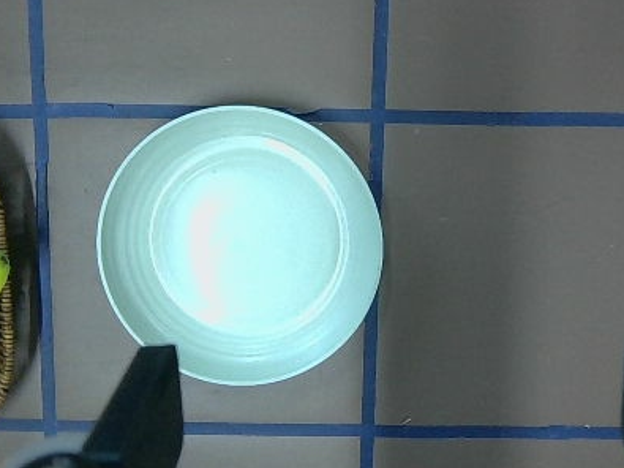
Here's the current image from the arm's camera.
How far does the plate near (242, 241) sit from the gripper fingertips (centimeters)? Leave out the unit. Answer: 37.8
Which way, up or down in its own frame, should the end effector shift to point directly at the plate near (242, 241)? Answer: down
